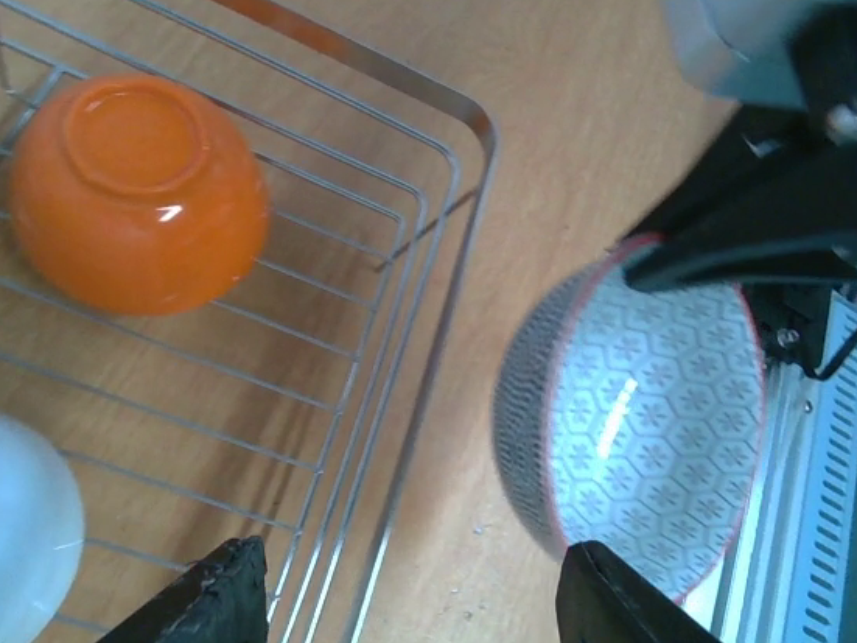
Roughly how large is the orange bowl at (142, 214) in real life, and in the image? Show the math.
Real size ≈ 10.2 cm
Edge pixels: (139, 75), (139, 313)
Apparent size = 313 − 75 = 238 px
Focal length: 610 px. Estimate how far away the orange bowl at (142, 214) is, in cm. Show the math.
Depth = focal length × real size / apparent size = 610 × 10.2 / 238 = 26.1 cm
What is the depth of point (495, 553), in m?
0.329
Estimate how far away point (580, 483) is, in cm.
22.5
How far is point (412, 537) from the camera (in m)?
0.317
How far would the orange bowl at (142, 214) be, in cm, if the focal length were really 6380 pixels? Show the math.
Depth = focal length × real size / apparent size = 6380 × 10.2 / 238 = 273.4 cm
